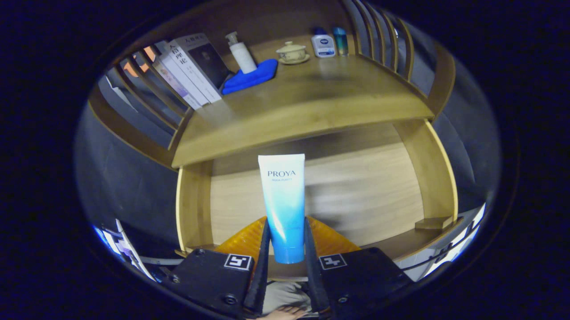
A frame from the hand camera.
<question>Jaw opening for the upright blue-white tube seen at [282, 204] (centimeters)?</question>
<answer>3.4cm.</answer>
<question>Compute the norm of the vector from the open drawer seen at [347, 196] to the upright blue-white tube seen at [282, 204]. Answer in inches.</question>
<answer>6.8in.</answer>
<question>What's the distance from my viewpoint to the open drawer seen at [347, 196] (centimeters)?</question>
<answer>24.1cm.</answer>
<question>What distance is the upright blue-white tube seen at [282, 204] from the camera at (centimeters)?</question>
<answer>11.4cm.</answer>
